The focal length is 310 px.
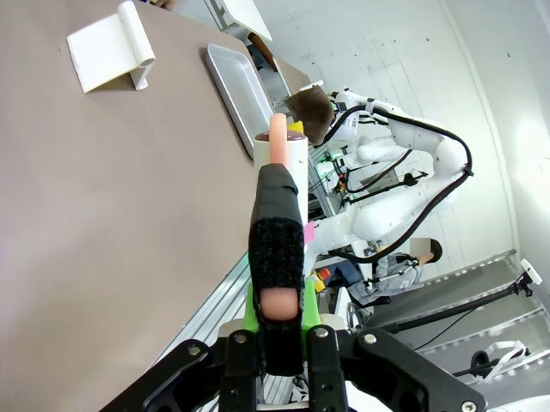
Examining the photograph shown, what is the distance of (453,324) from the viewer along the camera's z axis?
3086 mm

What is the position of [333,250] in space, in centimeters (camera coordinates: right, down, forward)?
(18.4, 10.0, 108.9)

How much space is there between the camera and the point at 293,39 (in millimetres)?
3667

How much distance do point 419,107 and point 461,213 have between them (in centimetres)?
155.2

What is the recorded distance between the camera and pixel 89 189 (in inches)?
12.99

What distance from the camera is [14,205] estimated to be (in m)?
0.23

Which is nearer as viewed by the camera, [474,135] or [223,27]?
[223,27]

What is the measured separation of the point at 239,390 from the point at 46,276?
0.913ft

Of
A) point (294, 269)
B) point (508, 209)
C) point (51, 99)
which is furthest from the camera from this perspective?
point (508, 209)

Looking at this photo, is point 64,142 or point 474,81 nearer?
point 64,142

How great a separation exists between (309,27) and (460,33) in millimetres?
1954

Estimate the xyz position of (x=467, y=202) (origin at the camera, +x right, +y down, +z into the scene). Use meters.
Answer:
(2.535, -0.275, 3.718)

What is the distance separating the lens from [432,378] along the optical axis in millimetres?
78

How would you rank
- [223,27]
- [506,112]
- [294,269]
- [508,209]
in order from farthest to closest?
[508,209] > [506,112] > [223,27] > [294,269]

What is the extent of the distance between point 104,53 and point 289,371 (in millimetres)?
452

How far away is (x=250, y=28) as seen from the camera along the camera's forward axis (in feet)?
4.31

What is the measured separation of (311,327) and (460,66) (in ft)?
13.73

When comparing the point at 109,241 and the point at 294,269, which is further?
the point at 109,241

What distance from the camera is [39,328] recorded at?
0.22 meters

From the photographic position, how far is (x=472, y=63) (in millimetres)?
2953

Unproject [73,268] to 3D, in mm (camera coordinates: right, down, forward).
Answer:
(-226, 50, 283)

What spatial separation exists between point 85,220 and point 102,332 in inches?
5.16

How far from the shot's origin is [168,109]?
1.712ft
